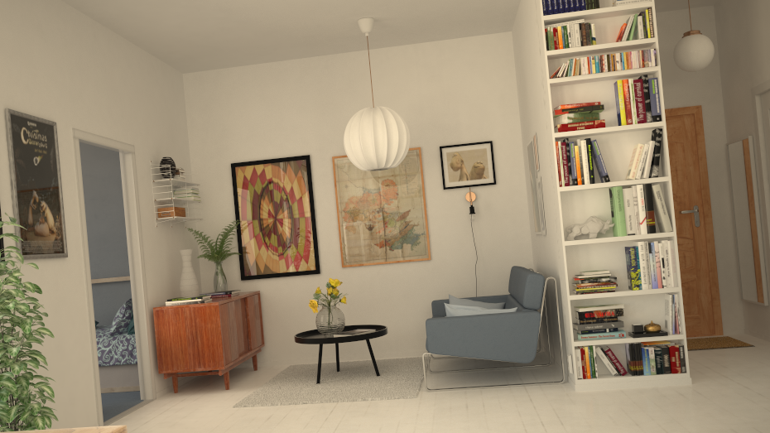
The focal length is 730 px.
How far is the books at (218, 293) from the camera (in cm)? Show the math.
Opposite edges: (200, 295), (240, 292)
Actual span ≈ 36.1 cm
Apparent span = sqrt((240 - 200)^2 + (295 - 292)^2) = 40 px
Depth = focal length * actual span / apparent span = 730 * 36.1 / 40 = 658.8 cm
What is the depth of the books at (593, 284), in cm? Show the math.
Opposite edges: (575, 285), (616, 283)
Actual span ≈ 26.9 cm
Apparent span = sqrt((616 - 575)^2 + (285 - 283)^2) = 41 px
Depth = focal length * actual span / apparent span = 730 * 26.9 / 41 = 479.0 cm
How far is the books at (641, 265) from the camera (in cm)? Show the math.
Opposite edges: (641, 241), (644, 289)
Actual span ≈ 31.8 cm
Apparent span = sqrt((644 - 641)^2 + (289 - 241)^2) = 48 px
Depth = focal length * actual span / apparent span = 730 * 31.8 / 48 = 483.6 cm
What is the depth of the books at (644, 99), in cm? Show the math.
Opposite edges: (642, 76), (646, 122)
Actual span ≈ 30.4 cm
Apparent span = sqrt((646 - 642)^2 + (122 - 76)^2) = 46 px
Depth = focal length * actual span / apparent span = 730 * 30.4 / 46 = 482.4 cm
